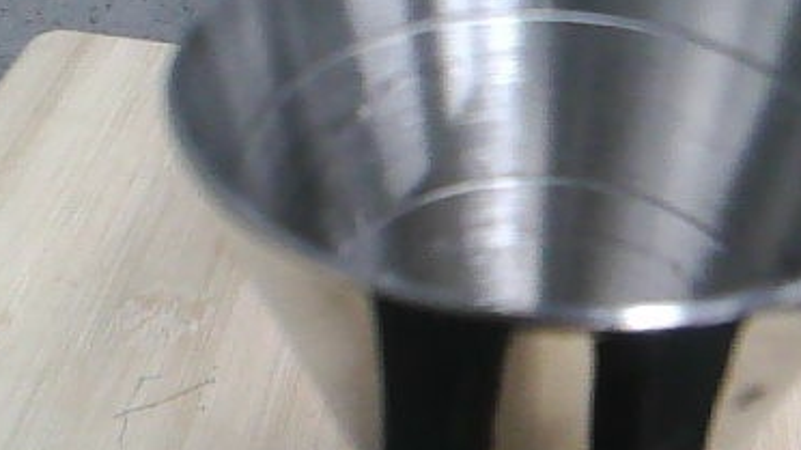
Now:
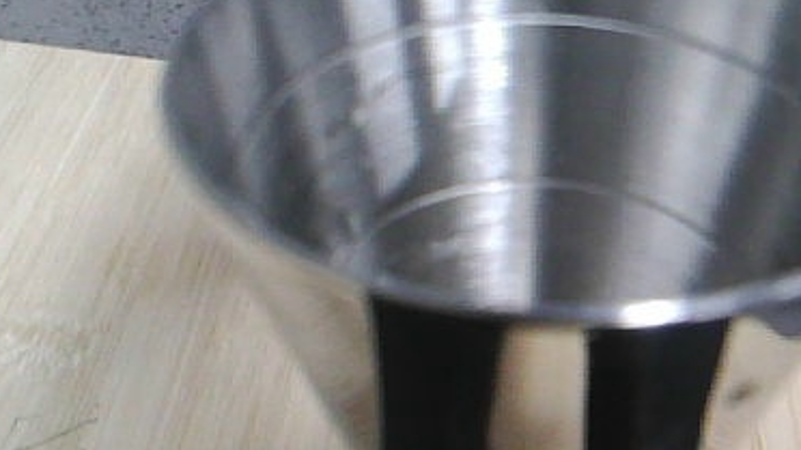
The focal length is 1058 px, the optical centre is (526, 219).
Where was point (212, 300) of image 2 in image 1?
hidden
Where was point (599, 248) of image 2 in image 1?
moved
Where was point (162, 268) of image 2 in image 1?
hidden
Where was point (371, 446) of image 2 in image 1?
on the gripper
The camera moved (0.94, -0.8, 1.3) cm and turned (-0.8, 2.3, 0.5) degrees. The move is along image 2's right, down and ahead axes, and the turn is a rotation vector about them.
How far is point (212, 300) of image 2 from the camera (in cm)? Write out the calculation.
Match in image 1: hidden, so can't triangulate
Depth by eye ≈ 23.5 cm
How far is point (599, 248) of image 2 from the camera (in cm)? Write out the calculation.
Match in image 1: it moved, so can't triangulate
Depth by eye ≈ 11.5 cm
